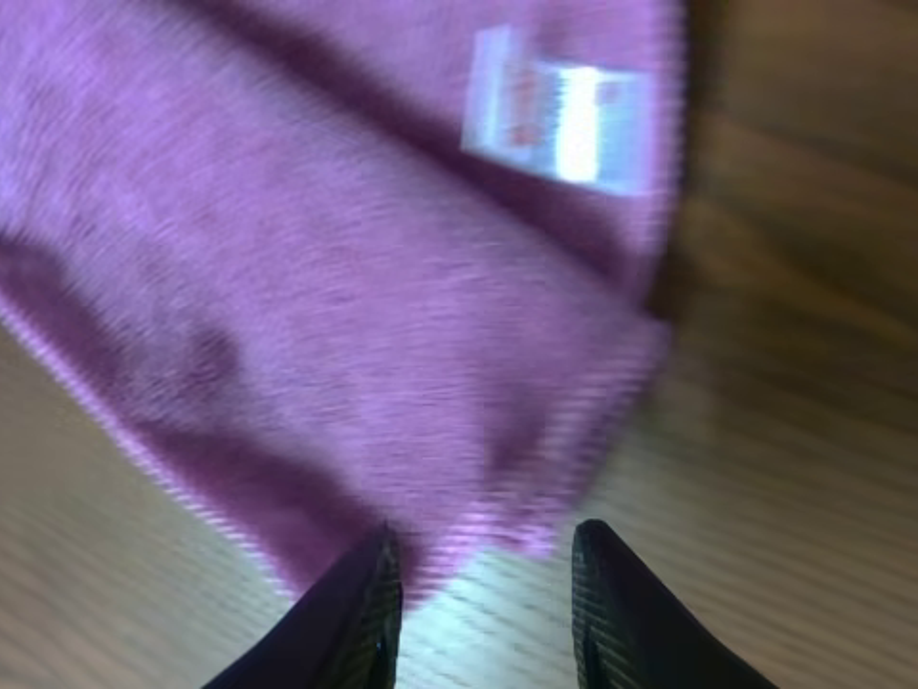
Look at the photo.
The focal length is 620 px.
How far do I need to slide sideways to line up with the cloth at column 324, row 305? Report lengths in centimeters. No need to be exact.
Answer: Maybe 3 centimeters left.
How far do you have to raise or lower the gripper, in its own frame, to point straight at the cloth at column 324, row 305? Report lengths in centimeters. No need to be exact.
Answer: Move the gripper 3 centimeters up.
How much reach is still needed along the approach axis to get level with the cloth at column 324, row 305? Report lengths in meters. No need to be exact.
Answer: Approx. 0.04 meters.
